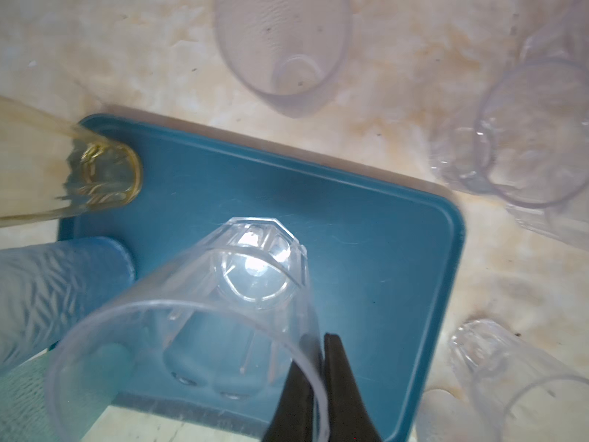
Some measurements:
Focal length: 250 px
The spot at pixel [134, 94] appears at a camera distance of 25.2 centimeters.
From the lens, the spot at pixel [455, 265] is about 22.7 centimeters away.
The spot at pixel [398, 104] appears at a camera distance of 22.6 centimeters.
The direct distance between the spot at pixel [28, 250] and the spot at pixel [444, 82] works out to 36.3 centimeters.
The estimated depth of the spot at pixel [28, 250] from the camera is 19.8 centimeters.
